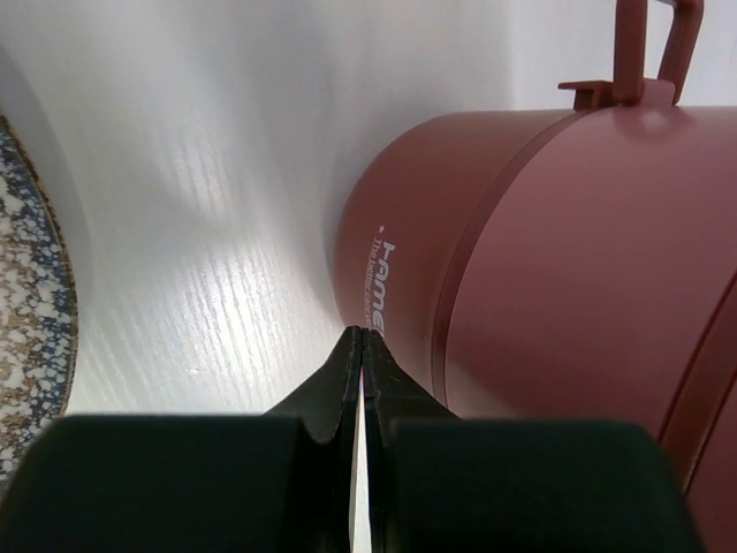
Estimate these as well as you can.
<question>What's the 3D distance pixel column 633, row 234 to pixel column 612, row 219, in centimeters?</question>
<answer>About 0.7 cm.</answer>
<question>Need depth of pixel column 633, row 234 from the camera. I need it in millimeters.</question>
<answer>Looks like 100 mm.</answer>
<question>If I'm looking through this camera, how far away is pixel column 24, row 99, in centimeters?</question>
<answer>14.3 cm, roughly.</answer>
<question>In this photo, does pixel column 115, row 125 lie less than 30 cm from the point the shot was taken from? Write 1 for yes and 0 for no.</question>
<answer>1</answer>
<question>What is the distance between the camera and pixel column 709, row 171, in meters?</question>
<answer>0.099 m or so.</answer>
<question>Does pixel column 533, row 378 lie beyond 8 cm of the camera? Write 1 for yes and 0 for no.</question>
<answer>1</answer>
